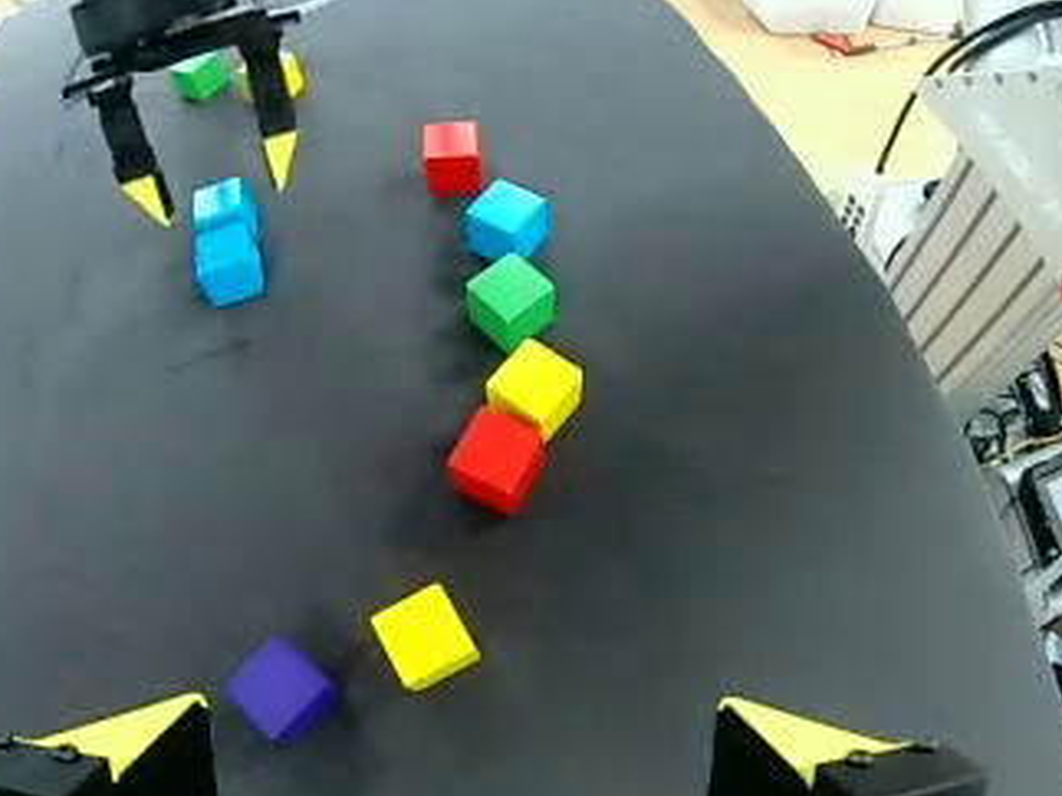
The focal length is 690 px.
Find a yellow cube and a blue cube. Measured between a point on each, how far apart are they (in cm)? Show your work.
Yellow cube: at (422, 636), depth ≈ 25.8 cm
Blue cube: at (511, 218), depth ≈ 33.0 cm
Offset in the image plane ≈ 19.1 cm
Depth offset = 33.0 - 25.8 = 7.2 cm
Straight-line distance = √(offset in the image plane² + depth offset²) = √(19.1² + 7.2²) = 20.4 cm
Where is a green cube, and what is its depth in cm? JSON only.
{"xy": [511, 294], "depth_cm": 31.3}
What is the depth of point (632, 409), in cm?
31.6
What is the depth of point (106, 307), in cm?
37.9
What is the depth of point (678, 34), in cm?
42.9
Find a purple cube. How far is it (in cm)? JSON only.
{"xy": [277, 685], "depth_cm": 25.4}
